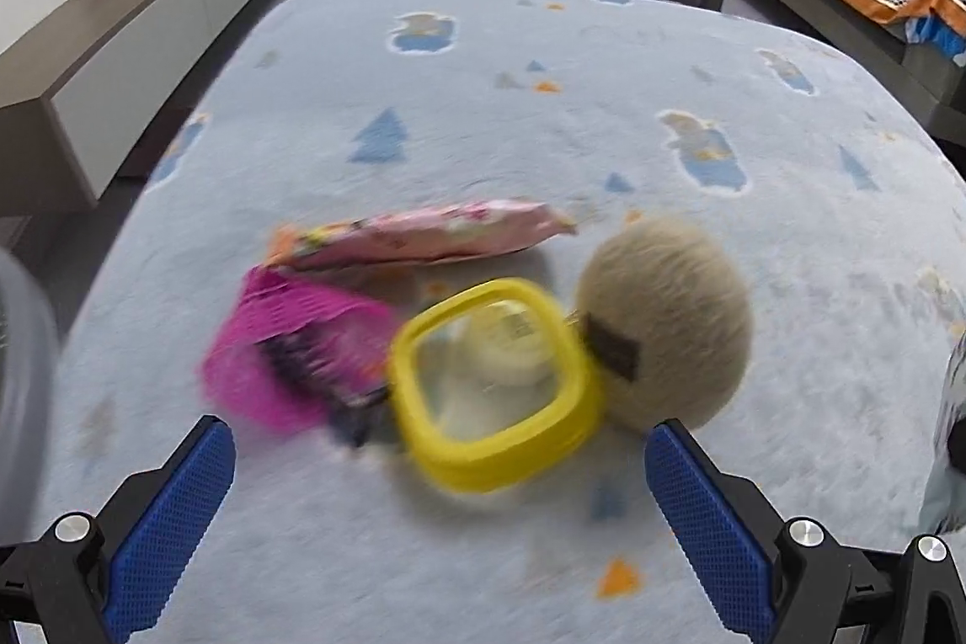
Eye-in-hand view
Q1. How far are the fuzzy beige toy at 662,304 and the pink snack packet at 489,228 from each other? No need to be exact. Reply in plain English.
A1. A straight line from the fuzzy beige toy at 662,304 to the pink snack packet at 489,228 would be 9 cm long.

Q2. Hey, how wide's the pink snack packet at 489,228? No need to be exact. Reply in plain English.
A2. The width across the pink snack packet at 489,228 works out to 2 cm.

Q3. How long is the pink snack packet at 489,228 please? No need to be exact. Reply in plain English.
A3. At its longest, the pink snack packet at 489,228 measures roughly 12 cm.

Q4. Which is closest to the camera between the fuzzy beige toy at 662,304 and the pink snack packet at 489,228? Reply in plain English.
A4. In this photo, of the fuzzy beige toy at 662,304 and the pink snack packet at 489,228, the one closer to the camera is the fuzzy beige toy.

